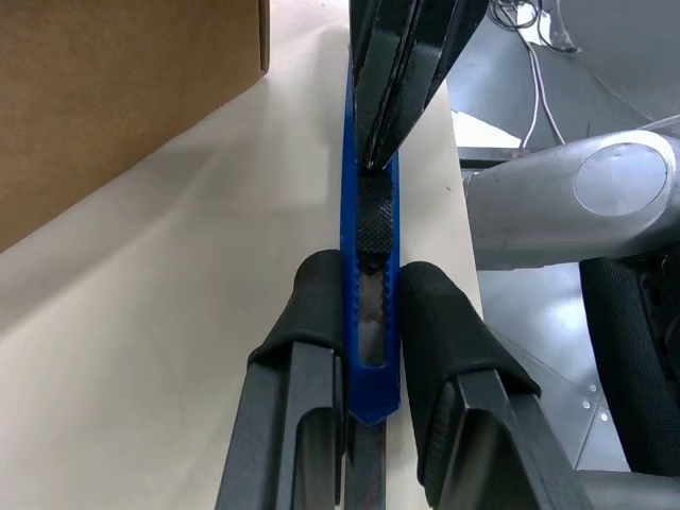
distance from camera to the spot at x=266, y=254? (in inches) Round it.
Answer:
I'd say 4 inches.
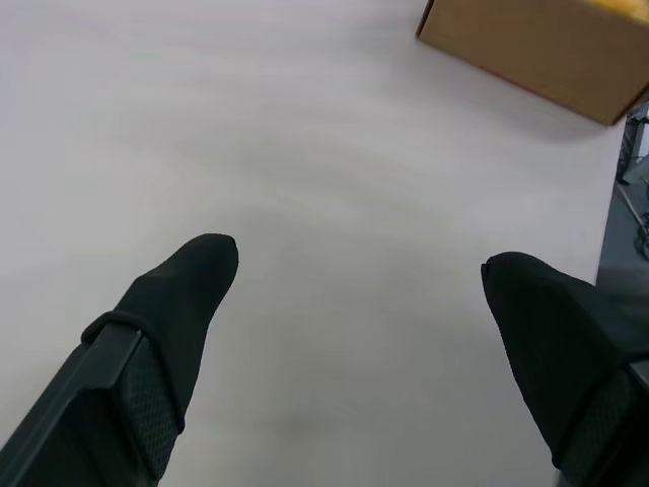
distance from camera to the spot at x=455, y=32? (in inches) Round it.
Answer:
I'd say 10 inches.
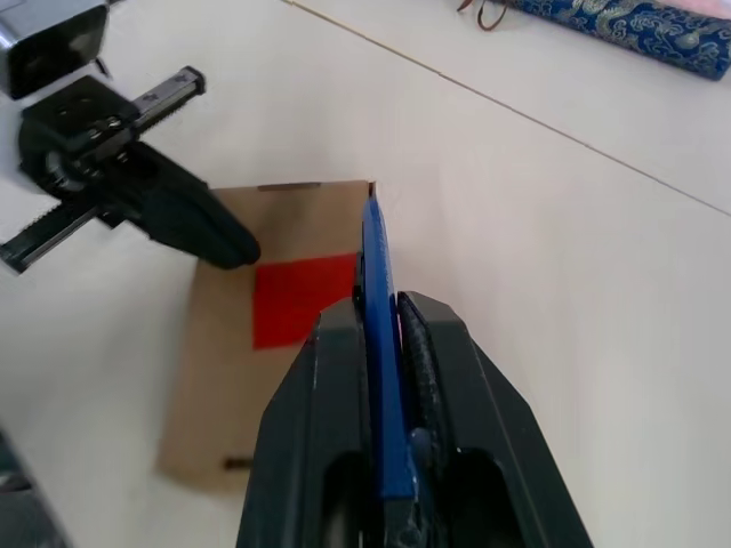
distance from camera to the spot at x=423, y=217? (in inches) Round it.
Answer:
I'd say 12 inches.
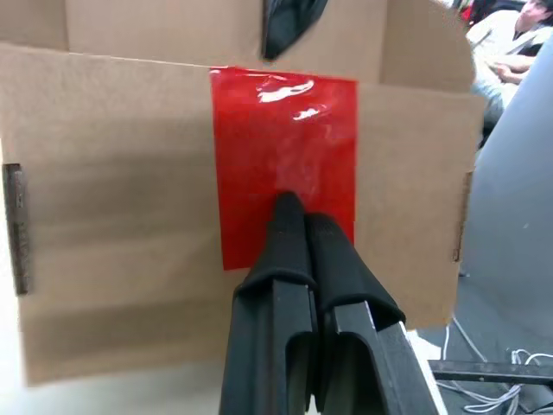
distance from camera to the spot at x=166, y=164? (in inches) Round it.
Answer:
I'd say 4 inches.
